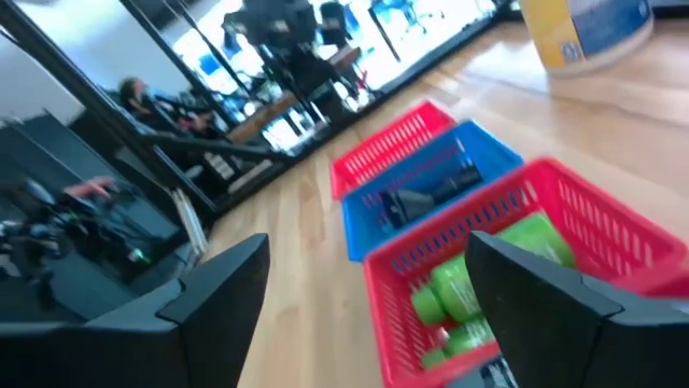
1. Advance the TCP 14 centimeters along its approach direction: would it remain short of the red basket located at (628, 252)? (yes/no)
No
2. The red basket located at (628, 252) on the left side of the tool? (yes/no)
No
